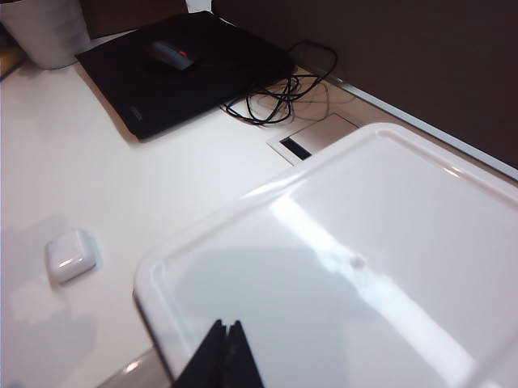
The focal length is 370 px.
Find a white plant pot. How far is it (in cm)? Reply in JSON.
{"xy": [47, 27], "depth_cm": 68.3}
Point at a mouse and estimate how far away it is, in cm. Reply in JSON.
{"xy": [164, 52], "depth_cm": 61.3}
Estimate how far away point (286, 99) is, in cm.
55.1
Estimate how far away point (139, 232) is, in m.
0.403
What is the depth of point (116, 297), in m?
0.350
